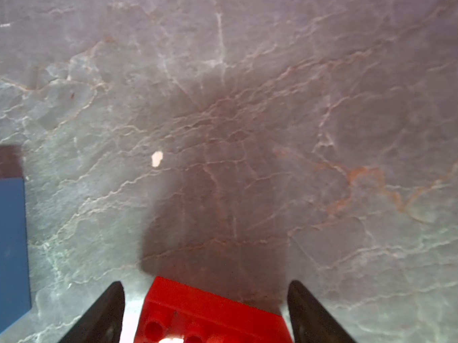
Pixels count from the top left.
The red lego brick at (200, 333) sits 0.5in from the gripper's fingertips.
